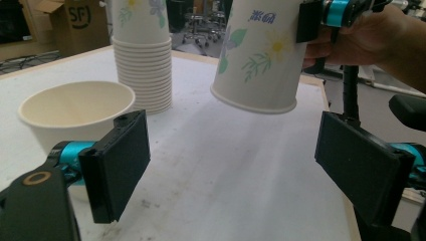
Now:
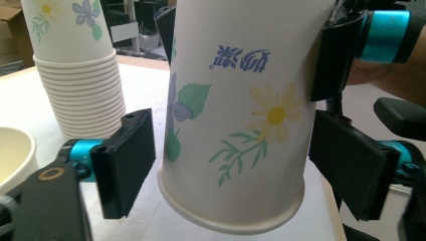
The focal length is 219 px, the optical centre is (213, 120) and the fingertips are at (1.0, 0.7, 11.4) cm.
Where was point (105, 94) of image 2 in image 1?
[161, 72]
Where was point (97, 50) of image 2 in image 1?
[160, 36]
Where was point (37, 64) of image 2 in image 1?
[115, 44]
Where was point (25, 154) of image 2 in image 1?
[127, 102]
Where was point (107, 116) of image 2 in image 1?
[160, 90]
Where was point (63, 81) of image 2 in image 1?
[133, 58]
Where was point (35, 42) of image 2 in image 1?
[118, 27]
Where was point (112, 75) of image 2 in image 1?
[166, 57]
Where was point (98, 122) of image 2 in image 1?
[154, 93]
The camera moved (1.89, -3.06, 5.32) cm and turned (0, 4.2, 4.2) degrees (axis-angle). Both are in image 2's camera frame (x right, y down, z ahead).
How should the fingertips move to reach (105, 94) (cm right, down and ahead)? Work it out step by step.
Match in image 1: (161, 72)
Lens distortion: small
Without the rotation = (161, 72) rotated by (0, -4.2, -4.2) degrees = (140, 76)
Disparity in x = 140 - 105 = 35 px
Pixels from centre = 140 - 213 = -73 px
Depth = (focal length * move right - pixels from centre * move ahead) / disparity = (219 * 1.89 - (-73) * 5.32) / 35 = (413.91 - (-388.36)) / 35 = 802.27 / 35 = 22.9 cm
Right of the camera = (x - centre x) * depth / focal length = (105 - 213) * 22.9 / 219 = -11.3 cm
Down from the camera = (y - centre y) * depth / focal length = (94 - 120) * 22.9 / 219 = -2.7 cm
Offset = (right, down, depth) - fingertips = (-11.3, -2.7, 22.9) - (1.0, 0.7, 11.4) = (-12.3, -3.4, 11.5) cm
Between the fingers? no
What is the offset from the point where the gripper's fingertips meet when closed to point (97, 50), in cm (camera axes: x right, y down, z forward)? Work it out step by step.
Match in image 1: (160, 36)
Lens distortion: small
Without the rotation = (160, 36) rotated by (0, -4.2, -4.2) degrees = (136, 39)
Disparity in x = 136 - 97 = 39 px
Pixels from centre = 136 - 213 = -77 px
Depth = (focal length * move right - pixels from centre * move ahead) / disparity = (219 * 1.89 - (-77) * 5.32) / 39 = (413.91 - (-409.64)) / 39 = 823.55 / 39 = 21.1 cm
Right of the camera = (x - centre x) * depth / focal length = (97 - 213) * 21.1 / 219 = -11.2 cm
Down from the camera = (y - centre y) * depth / focal length = (50 - 120) * 21.1 / 219 = -6.7 cm
Offset = (right, down, depth) - fingertips = (-11.2, -6.7, 21.1) - (1.0, 0.7, 11.4) = (-12.2, -7.4, 9.7) cm
Between the fingers? no
